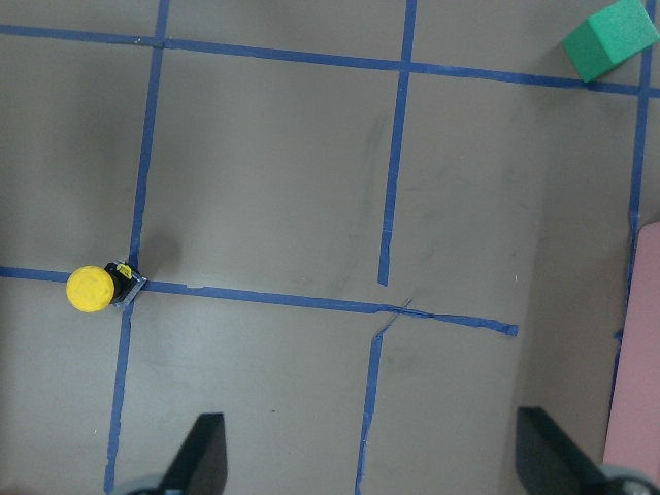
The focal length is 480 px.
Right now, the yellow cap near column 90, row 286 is 0.319 metres from the gripper tips.
